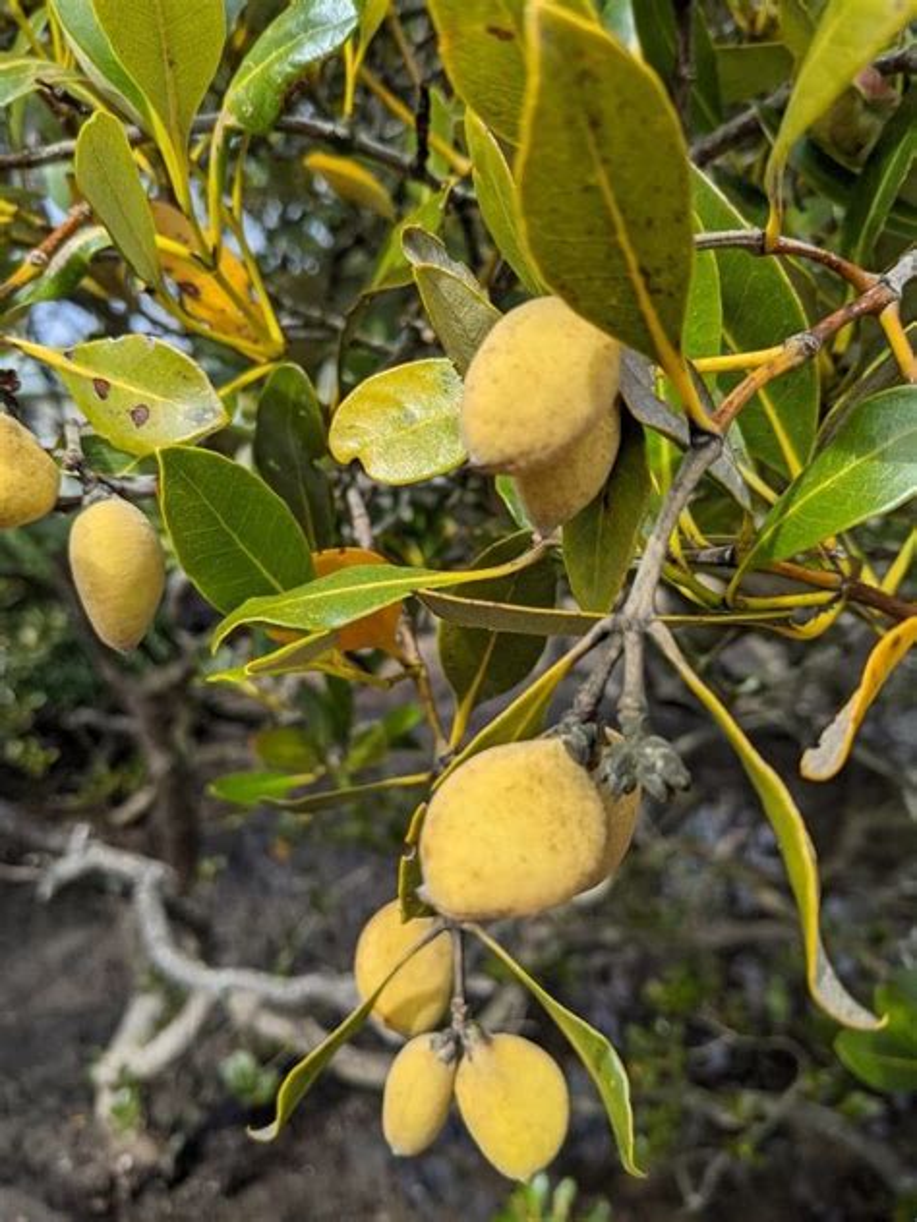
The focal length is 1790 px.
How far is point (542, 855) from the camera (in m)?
0.250
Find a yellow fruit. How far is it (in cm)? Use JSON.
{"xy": [511, 832], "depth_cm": 25.1}
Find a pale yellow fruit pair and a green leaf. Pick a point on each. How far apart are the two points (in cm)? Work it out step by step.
Pale yellow fruit pair: at (544, 408), depth ≈ 23.9 cm
Green leaf: at (786, 843), depth ≈ 24.1 cm
Difference in the image plane ≈ 6.7 cm
Depth difference = 24.1 − 23.9 = 0.2 cm
Total distance = √(difference in the image plane² + depth difference²) = √(6.7² + 0.2²) = 6.7 cm
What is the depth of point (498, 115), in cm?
25.9
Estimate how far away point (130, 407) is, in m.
0.345
